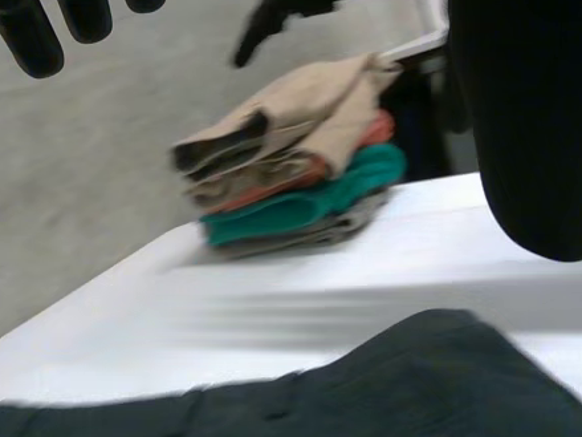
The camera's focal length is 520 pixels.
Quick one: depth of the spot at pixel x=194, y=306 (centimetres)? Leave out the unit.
54.4

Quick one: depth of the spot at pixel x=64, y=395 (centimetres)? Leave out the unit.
44.1

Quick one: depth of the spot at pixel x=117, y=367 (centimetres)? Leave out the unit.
46.0

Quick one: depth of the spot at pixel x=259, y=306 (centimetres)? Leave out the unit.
49.7

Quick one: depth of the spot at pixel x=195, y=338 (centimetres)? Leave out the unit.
47.1

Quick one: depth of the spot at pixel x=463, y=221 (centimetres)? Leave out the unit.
53.9

